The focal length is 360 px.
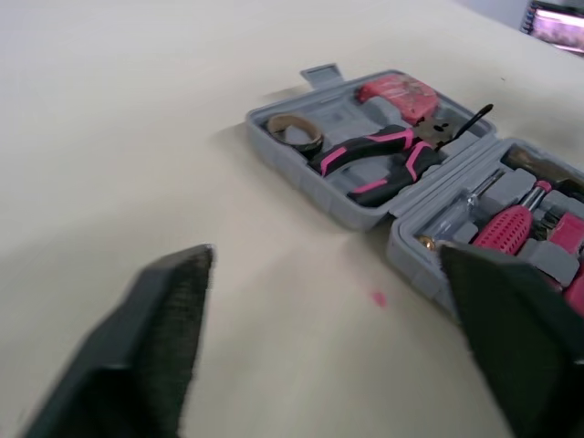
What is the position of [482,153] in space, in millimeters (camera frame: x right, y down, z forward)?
(141, -51, 267)

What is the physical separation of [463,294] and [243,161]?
16.8cm

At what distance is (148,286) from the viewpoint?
0.229 feet

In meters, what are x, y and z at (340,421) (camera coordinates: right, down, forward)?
(0.017, 0.077, 0.136)

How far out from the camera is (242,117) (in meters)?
0.265

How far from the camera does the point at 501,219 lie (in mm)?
213

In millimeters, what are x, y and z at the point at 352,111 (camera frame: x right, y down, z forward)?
(46, -88, 289)

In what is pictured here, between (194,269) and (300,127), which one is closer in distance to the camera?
(194,269)

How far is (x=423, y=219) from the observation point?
0.206m

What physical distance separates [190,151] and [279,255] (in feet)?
0.317

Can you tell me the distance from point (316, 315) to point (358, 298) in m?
0.024

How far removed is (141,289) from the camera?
69mm

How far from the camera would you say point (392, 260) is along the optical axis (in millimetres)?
188

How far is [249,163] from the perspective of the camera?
22.9 cm

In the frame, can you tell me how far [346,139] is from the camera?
0.823 ft

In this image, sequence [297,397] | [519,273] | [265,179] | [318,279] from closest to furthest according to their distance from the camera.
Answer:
[519,273]
[297,397]
[318,279]
[265,179]

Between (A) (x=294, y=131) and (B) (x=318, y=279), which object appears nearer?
(B) (x=318, y=279)

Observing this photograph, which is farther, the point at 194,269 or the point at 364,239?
the point at 364,239

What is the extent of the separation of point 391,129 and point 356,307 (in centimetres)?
15.0

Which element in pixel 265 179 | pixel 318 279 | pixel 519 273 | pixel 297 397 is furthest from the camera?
pixel 265 179

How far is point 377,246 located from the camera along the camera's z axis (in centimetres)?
20.0

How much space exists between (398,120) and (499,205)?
102mm

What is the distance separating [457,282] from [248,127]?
0.180m
